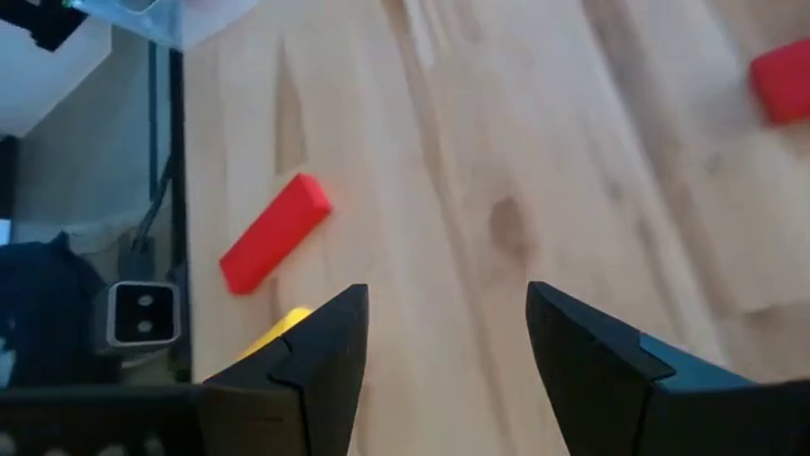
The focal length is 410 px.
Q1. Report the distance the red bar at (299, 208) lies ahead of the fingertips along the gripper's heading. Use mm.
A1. Around 144 millimetres

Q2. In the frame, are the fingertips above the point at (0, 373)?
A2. Yes

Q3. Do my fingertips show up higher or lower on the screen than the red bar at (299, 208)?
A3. Lower

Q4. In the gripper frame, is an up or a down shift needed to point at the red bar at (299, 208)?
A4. Down

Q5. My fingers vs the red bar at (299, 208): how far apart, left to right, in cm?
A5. Left: 8.1 centimetres

